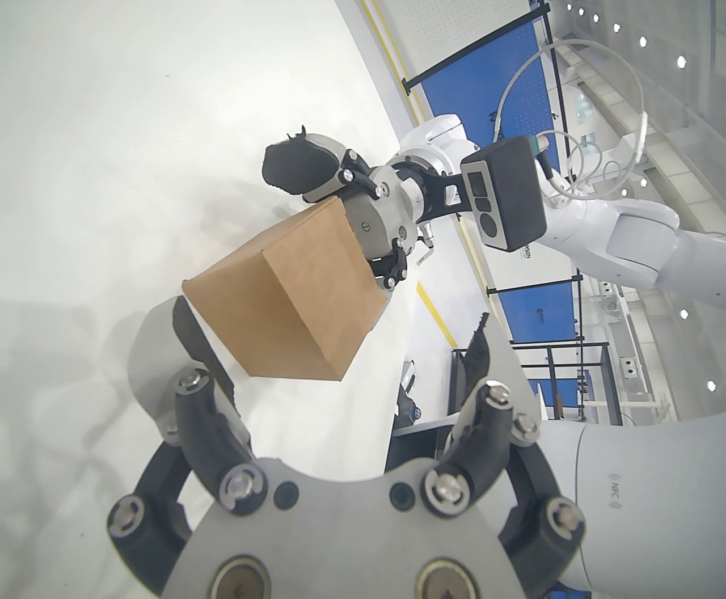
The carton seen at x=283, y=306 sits 5.2 inches from the camera.
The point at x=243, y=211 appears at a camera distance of 8.2 inches.
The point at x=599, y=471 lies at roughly 12.0 inches from the camera.
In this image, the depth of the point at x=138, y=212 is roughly 5.9 inches.
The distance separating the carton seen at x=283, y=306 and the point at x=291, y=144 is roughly 4.0 inches.
